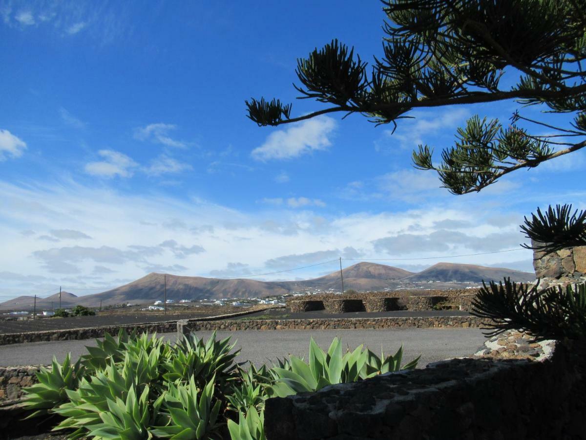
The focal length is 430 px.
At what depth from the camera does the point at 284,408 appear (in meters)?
2.45

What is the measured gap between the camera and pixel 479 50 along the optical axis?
10.6 feet

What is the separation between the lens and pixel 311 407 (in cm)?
240

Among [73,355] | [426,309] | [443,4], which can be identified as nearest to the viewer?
[443,4]

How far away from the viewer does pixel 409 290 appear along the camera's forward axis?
121 feet

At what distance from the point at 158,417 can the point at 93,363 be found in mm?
1684

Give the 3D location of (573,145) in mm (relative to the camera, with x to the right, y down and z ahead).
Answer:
(3343, -889, 5117)

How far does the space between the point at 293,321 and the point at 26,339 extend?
9.68 m

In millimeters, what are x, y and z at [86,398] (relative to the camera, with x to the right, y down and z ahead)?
(-2130, 1843, 4426)

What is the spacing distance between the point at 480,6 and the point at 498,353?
3096mm

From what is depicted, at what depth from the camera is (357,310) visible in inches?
918

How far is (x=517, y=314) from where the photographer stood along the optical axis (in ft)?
10.3

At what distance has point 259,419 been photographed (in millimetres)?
3445

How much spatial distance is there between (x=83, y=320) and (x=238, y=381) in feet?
71.8

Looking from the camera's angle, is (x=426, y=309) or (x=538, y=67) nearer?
(x=538, y=67)

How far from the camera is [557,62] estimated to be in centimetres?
387

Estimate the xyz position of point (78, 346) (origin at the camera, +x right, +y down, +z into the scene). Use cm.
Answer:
(-671, 396, 1341)

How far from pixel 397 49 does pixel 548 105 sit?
10.8ft

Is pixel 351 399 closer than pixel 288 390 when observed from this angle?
Yes

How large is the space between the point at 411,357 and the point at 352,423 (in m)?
6.41

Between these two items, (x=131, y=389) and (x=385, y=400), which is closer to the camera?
(x=385, y=400)

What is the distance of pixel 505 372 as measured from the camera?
10.2ft

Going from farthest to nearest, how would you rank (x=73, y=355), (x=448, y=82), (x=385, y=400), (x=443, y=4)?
(x=73, y=355)
(x=448, y=82)
(x=443, y=4)
(x=385, y=400)
